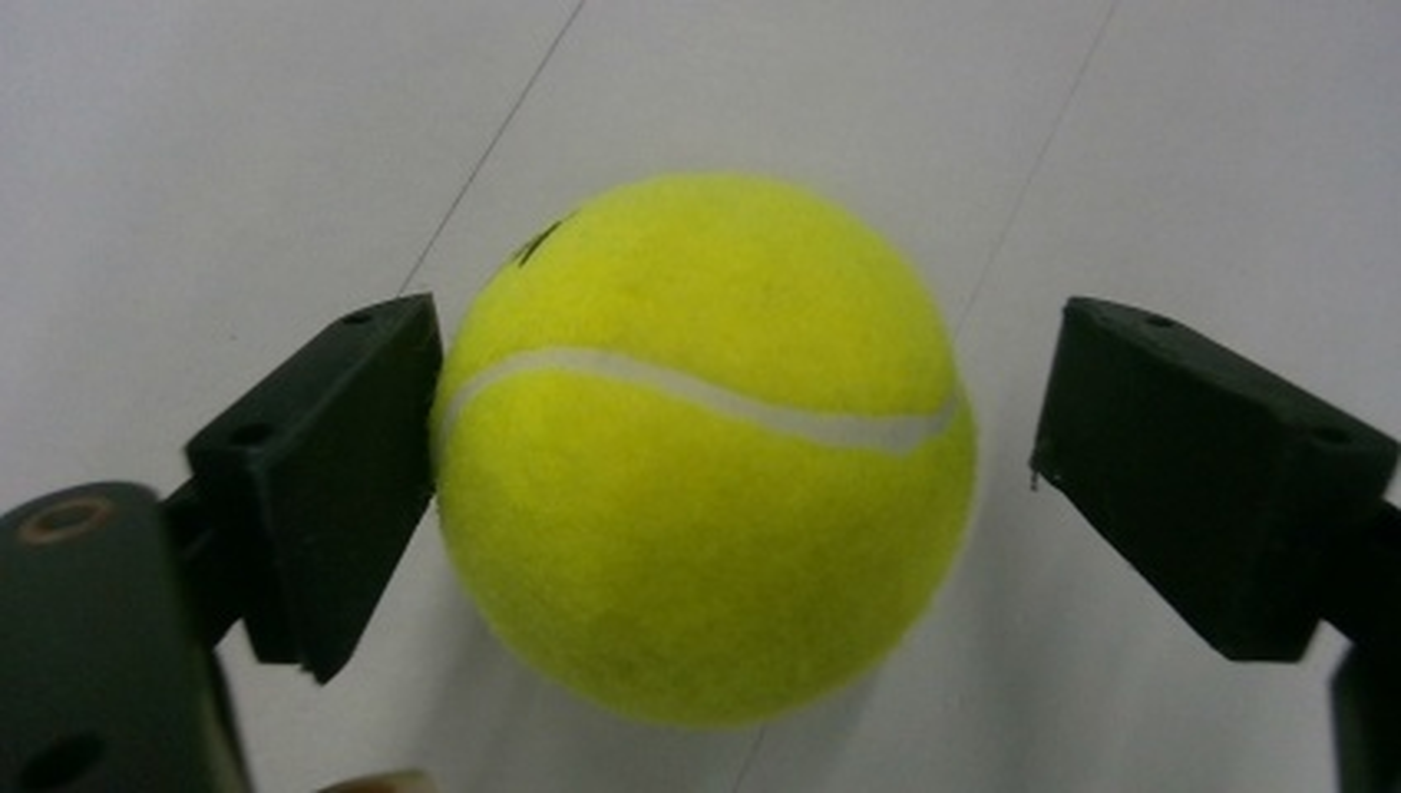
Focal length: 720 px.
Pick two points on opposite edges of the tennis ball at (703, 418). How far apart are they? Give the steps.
Real size ≈ 5.5 cm
Edge pixels: (703, 176), (703, 725)
Size in pixels = 725 - 176 = 549 px
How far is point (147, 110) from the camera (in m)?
0.128
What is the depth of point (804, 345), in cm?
6.5
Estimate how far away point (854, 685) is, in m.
0.121
